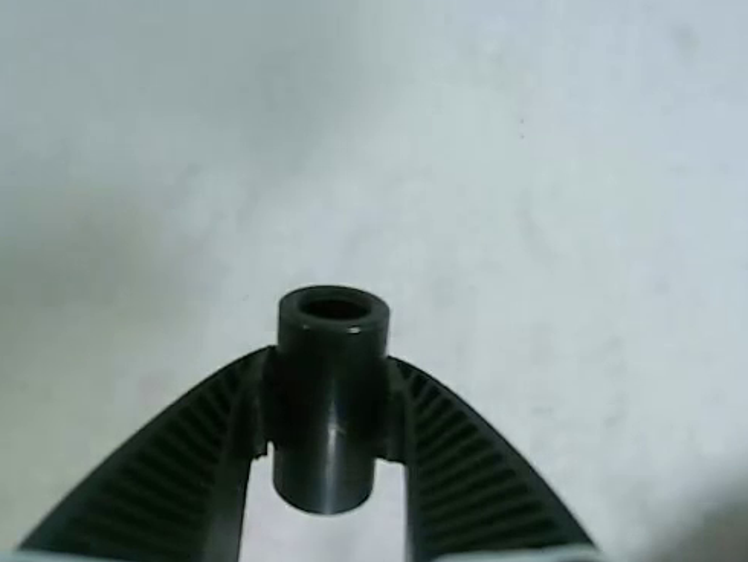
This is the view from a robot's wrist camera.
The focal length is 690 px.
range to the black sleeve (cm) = 11.9
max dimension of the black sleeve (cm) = 4.2
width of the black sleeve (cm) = 2.2
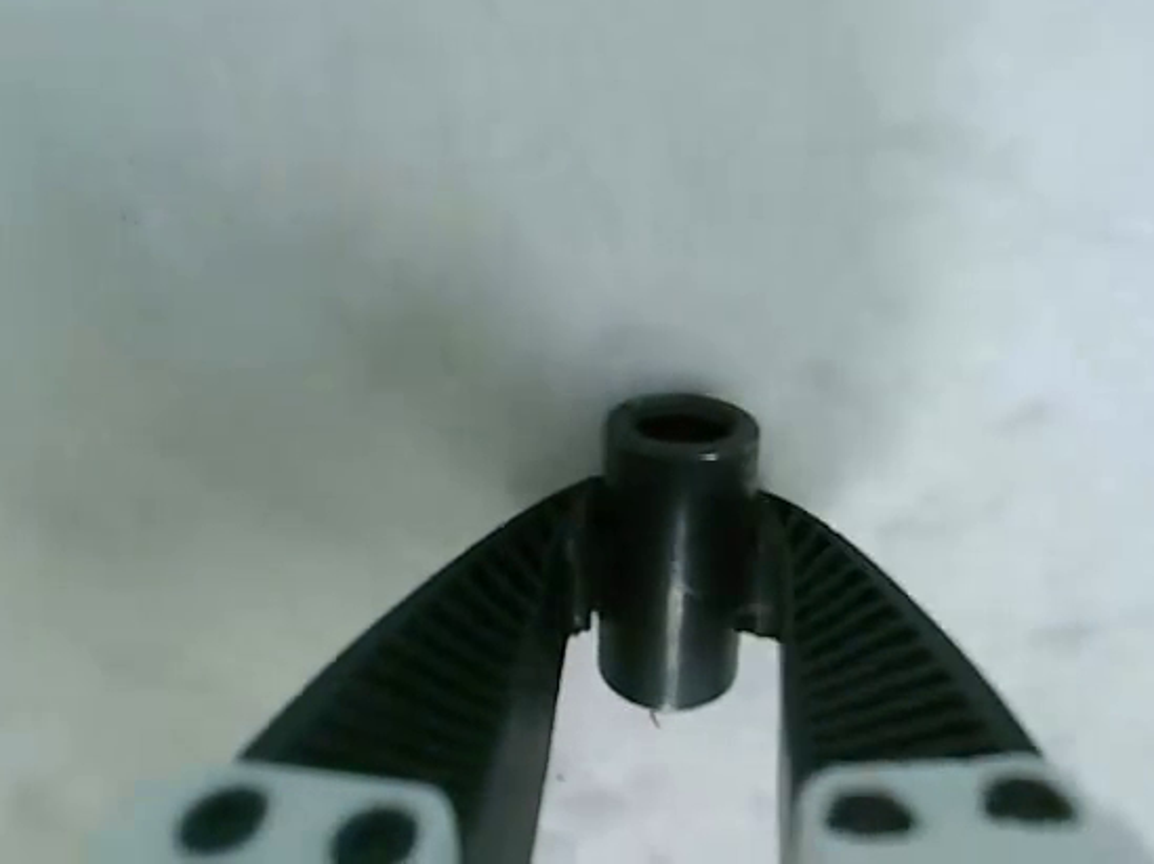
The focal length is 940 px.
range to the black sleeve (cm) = 11.8
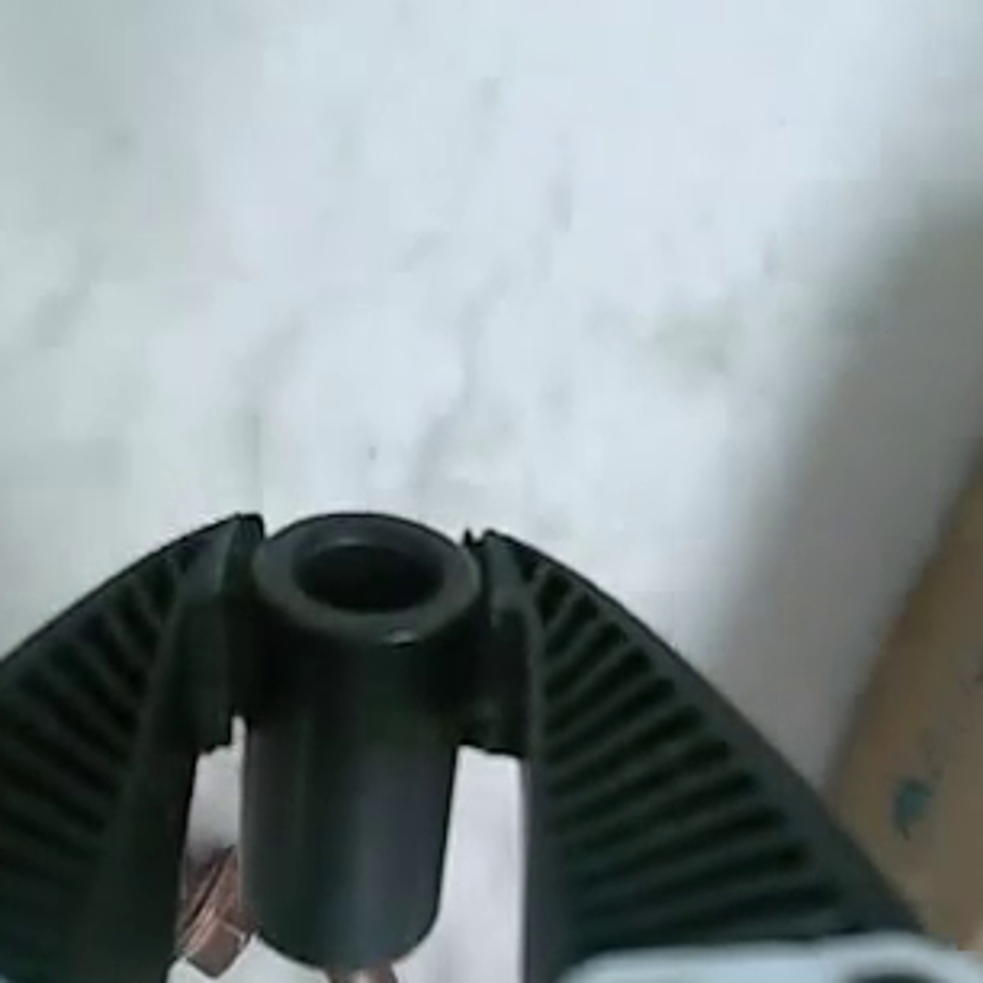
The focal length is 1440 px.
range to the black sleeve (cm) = 12.2
